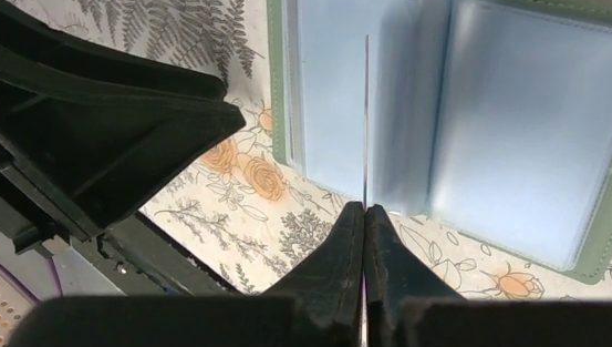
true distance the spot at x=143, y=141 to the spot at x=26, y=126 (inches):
1.6
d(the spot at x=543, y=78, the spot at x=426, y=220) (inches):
3.6
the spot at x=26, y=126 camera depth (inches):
7.5
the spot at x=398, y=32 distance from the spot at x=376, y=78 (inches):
0.8
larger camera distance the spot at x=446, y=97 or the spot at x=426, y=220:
spot at x=426, y=220
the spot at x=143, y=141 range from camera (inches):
8.4
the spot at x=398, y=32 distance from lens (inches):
6.5
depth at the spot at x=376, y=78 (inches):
7.0
